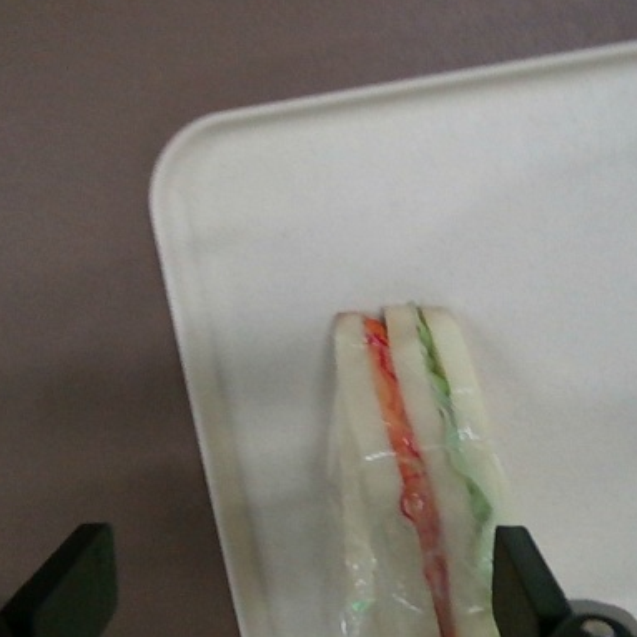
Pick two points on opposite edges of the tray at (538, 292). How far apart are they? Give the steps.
True size ≈ 22.2 cm
Edges: (512, 64), (573, 598)
Size in pixels = √((573 - 512)² + (598 - 64)²) = 537 px
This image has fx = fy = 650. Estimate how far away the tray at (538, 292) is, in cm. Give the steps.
Distance = focal length · true size / size in pixels = 650 · 22.2 / 537 = 26.9 cm
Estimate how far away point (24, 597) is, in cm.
11.6
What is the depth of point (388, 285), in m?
0.26
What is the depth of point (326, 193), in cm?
25.2
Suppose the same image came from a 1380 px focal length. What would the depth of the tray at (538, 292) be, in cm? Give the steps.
Distance = focal length · true size / size in pixels = 1380 · 22.2 / 537 = 57.1 cm
